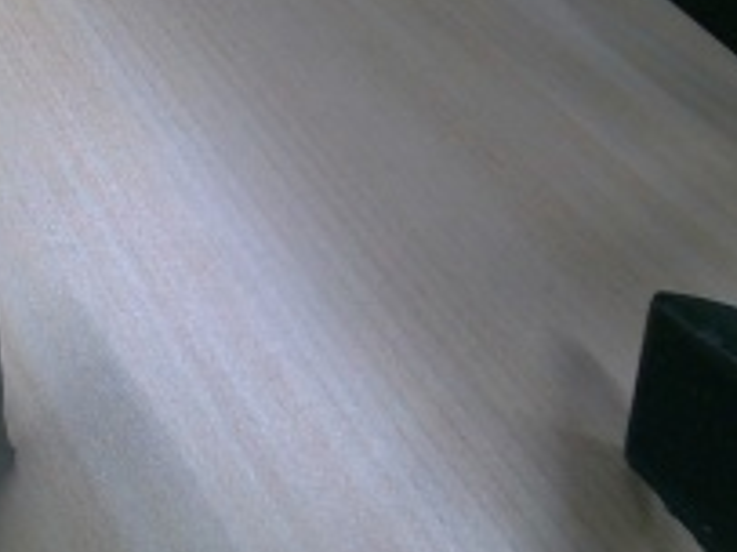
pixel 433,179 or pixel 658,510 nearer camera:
pixel 658,510
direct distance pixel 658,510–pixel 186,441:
6 cm
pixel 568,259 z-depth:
12 cm
